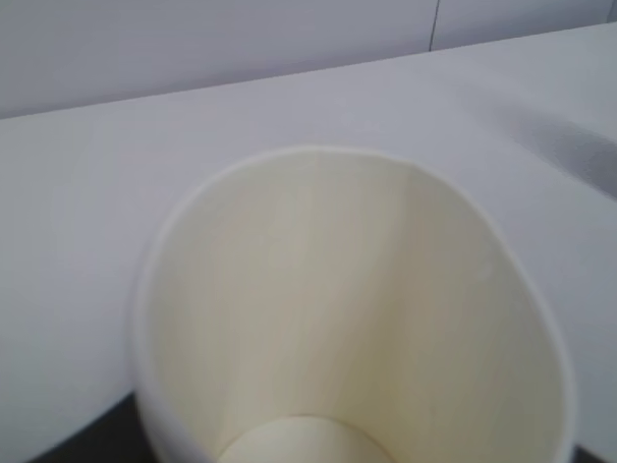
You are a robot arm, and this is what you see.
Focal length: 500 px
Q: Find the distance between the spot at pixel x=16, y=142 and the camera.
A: 281 mm
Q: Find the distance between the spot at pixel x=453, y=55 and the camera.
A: 439 mm
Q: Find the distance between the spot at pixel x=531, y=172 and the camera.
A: 286 mm
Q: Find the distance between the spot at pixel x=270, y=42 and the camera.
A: 373 mm
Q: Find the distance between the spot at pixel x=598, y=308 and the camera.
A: 200 mm
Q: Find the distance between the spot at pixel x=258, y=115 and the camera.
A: 326 mm
